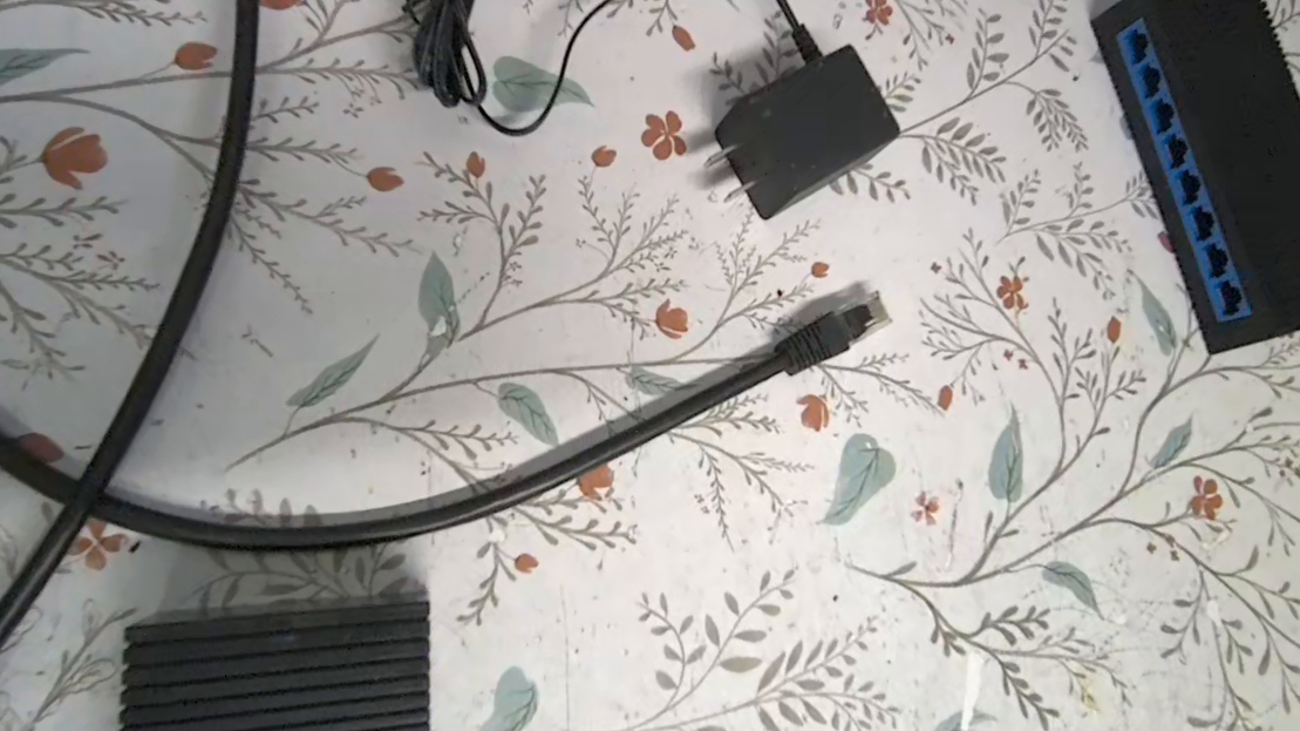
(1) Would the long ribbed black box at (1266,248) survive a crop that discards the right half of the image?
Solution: no
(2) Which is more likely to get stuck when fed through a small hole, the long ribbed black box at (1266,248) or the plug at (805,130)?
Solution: the long ribbed black box
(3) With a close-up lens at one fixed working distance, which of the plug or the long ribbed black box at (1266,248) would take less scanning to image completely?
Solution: the plug
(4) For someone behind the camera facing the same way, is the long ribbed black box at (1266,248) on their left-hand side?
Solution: no
